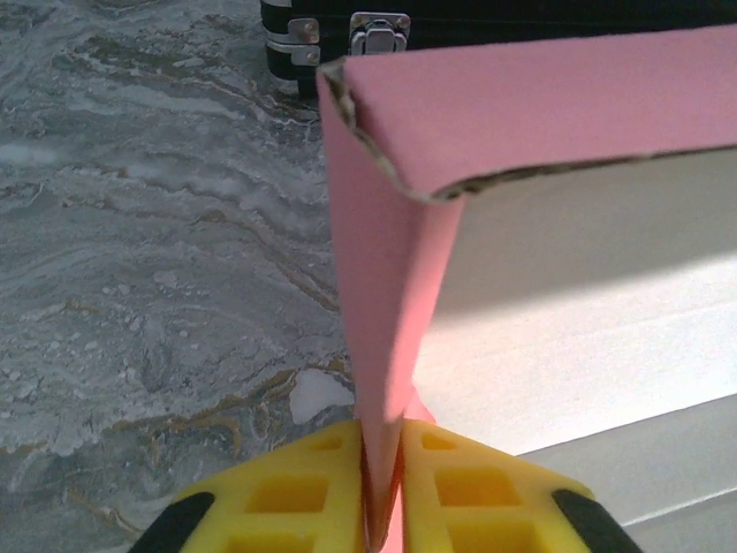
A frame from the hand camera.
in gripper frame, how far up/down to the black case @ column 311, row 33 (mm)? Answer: You'd move 83 mm up.
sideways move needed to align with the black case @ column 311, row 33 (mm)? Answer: Maybe 31 mm left.
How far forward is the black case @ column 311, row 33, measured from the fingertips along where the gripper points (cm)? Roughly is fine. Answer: Approximately 16 cm.
